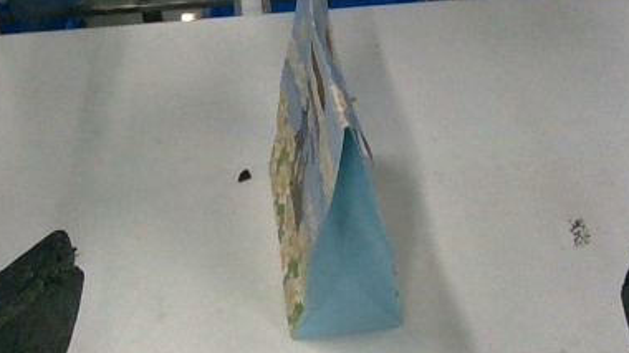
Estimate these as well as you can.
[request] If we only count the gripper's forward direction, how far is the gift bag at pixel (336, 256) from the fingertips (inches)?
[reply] 5.8
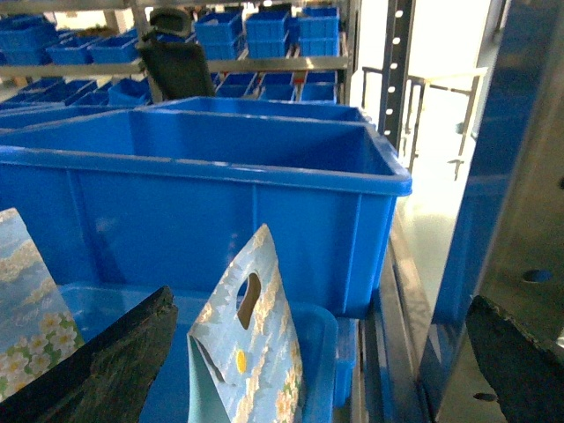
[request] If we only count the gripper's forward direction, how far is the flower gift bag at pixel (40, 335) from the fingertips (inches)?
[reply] 5.1
